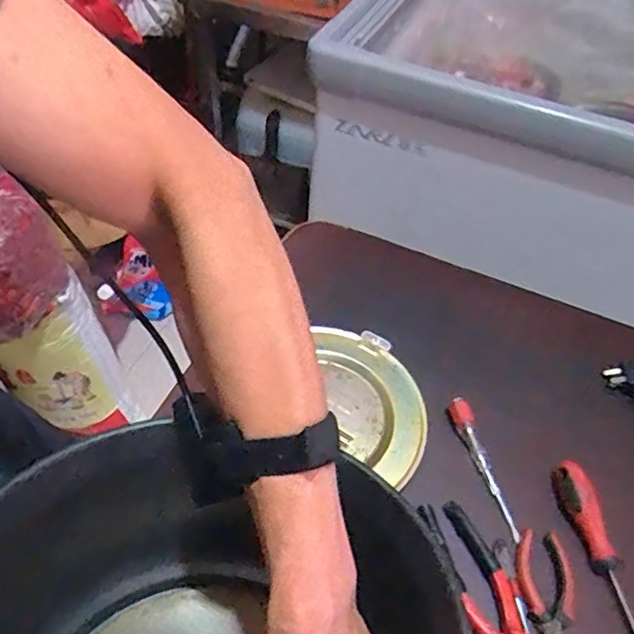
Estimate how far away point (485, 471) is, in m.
0.622
